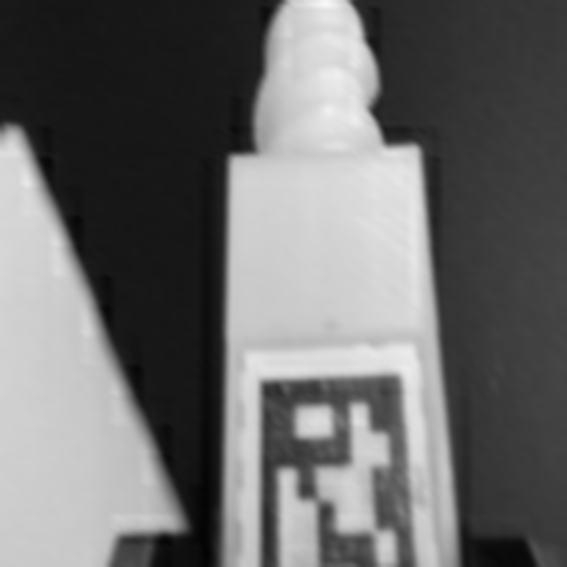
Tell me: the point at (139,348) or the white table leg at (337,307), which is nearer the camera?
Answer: white table leg at (337,307)
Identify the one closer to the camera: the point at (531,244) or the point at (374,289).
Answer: point at (374,289)
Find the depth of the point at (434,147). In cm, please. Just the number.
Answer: 13.4
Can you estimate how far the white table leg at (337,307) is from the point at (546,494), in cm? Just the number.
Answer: 5.6
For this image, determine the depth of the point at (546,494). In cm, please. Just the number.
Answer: 11.0
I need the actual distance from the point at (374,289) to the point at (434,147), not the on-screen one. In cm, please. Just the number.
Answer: 6.2
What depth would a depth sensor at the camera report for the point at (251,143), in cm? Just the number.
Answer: 14.2
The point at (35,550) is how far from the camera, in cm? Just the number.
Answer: 12.2
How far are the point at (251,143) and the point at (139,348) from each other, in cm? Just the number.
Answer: 3.8
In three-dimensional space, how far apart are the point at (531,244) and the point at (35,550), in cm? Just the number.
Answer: 10.9
